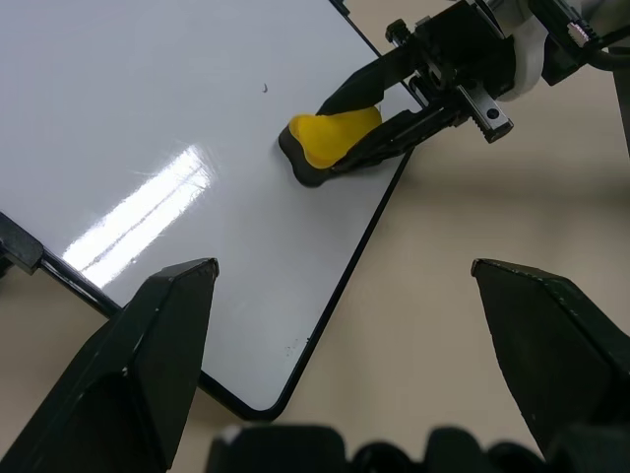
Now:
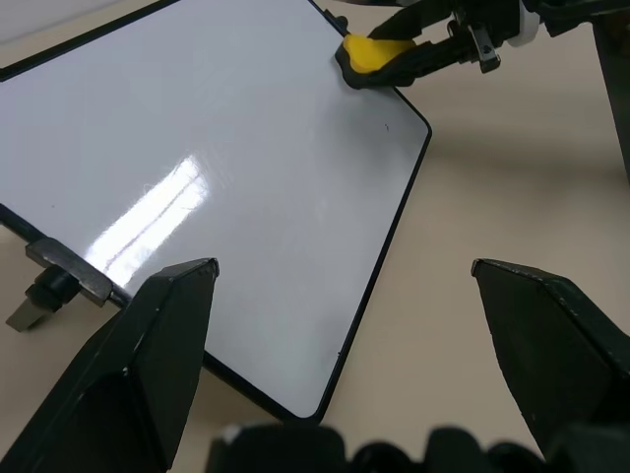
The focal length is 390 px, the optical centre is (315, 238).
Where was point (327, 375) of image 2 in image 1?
[290, 368]
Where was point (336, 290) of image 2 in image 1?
[306, 279]
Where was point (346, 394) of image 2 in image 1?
[309, 389]
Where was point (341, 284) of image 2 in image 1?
[312, 273]
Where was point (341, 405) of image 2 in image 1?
[302, 400]
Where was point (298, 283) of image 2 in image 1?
[265, 269]
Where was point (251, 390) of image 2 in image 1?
[203, 380]
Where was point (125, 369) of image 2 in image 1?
on the gripper
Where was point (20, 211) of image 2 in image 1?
out of view
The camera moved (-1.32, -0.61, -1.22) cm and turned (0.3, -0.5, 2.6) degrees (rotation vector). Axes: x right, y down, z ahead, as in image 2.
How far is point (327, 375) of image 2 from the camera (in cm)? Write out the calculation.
In image 1: (290, 368)
Lens distortion: small
With the camera's turn undone = (290, 368) rotated by (-0.3, 0.5, -2.6) degrees = (299, 371)
Shift in x = 299 - 327 = -28 px
Pixels from centre = 299 - 315 = -16 px
Depth = (focal length · move right - pixels from centre · move ahead) / shift = (390 · (-1.32) - (-16) · (-1.22)) / (-28) = (-514.8 - 19.52) / (-28) = -534.32 / (-28) = 19.1 cm
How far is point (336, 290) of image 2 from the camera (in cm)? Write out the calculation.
In image 1: (306, 279)
Lens distortion: small
With the camera's turn undone = (306, 279) rotated by (-0.3, 0.5, -2.6) degrees = (311, 281)
Shift in x = 311 - 336 = -25 px
Pixels from centre = 311 - 315 = -4 px
Depth = (focal length · move right - pixels from centre · move ahead) / shift = (390 · (-1.32) - (-4) · (-1.22)) / (-25) = (-514.8 - 4.88) / (-25) = -519.68 / (-25) = 20.8 cm
